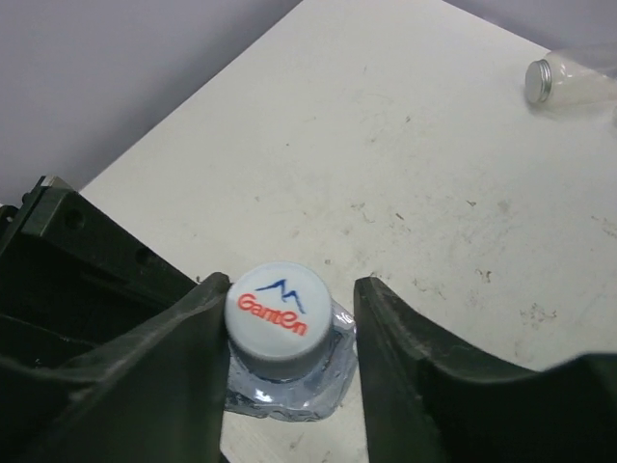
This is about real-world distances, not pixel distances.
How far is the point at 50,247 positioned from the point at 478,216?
486mm

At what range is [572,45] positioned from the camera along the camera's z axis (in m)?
0.598

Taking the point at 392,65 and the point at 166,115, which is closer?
the point at 392,65

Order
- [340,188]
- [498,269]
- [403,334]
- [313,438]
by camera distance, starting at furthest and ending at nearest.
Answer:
[340,188] > [498,269] > [313,438] > [403,334]

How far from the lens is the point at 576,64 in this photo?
0.529m

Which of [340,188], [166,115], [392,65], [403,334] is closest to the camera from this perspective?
[403,334]

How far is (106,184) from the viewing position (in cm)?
63.2

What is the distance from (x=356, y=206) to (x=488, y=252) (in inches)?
6.76

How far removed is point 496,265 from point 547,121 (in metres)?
0.227

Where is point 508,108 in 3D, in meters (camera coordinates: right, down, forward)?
(0.279, -0.172, 0.584)

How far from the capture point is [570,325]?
18.10 inches

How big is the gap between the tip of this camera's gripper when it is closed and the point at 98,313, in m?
0.085

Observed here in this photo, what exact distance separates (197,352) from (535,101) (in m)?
0.605

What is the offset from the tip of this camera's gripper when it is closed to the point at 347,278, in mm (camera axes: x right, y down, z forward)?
(53, 40, 368)

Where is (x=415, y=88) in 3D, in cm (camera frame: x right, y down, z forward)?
(16.0, -21.3, 62.2)

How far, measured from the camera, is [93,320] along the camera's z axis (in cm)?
16.7

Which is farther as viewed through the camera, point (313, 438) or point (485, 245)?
point (485, 245)

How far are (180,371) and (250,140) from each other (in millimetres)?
572

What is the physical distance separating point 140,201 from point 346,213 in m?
0.303

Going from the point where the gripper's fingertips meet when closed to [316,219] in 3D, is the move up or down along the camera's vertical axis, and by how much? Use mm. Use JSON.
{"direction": "up", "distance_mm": 34}

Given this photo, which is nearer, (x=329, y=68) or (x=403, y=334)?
(x=403, y=334)

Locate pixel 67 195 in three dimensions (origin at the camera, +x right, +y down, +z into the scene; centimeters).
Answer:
(-9.1, -1.4, 15.6)

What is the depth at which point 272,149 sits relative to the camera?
24.13 inches

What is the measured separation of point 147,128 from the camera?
70.6 centimetres

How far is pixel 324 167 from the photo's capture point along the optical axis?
588 mm

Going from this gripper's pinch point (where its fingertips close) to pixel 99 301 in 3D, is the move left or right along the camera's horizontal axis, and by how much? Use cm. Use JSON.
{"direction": "left", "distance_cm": 8.2}

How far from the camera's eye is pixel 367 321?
118 millimetres
